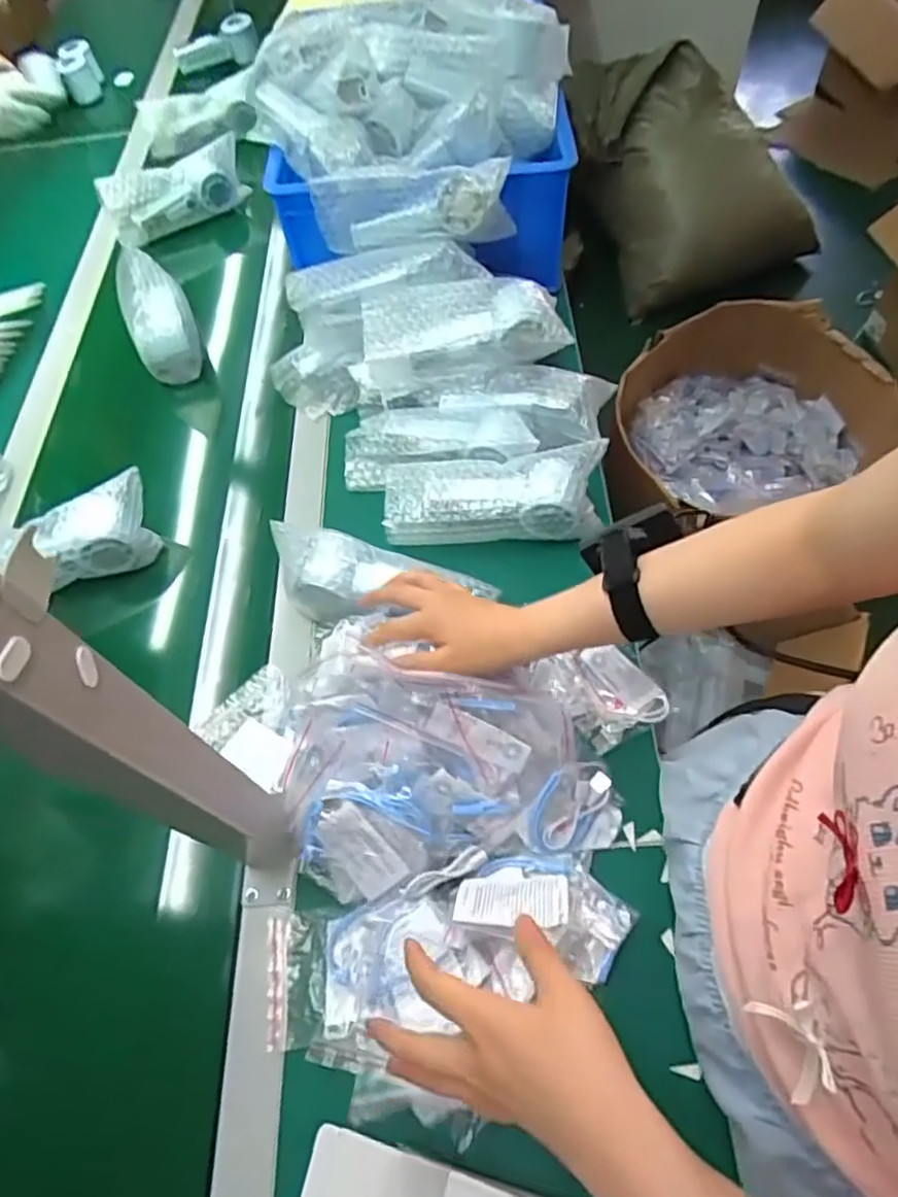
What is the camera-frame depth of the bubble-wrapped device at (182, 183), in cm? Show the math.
Edges: (101, 205), (236, 157)
Physical size across the line of sight ≈ 20.9 cm
Size in the image = √((236 − 101)² + (205 − 157)²) = 143 px
Focal length ≈ 670 px
Distance = focal length × physical size ÷ size in the image = 670 × 20.9 ÷ 143 = 97.9 cm
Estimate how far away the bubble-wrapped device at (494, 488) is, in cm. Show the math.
Edges: (383, 515), (586, 490)
Physical size across the line of sight ≈ 20.1 cm
Size in the image = √((586 − 383)² + (515 − 490)²) = 205 px
Distance = focal length × physical size ÷ size in the image = 670 × 20.1 ÷ 205 = 65.7 cm
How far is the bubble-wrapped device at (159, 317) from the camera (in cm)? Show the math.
Edges: (133, 248), (183, 386)
Physical size across the line of sight ≈ 18.5 cm
Size in the image = √((183 − 133)² + (386 − 248)²) = 147 px
Distance = focal length × physical size ÷ size in the image = 670 × 18.5 ÷ 147 = 84.3 cm
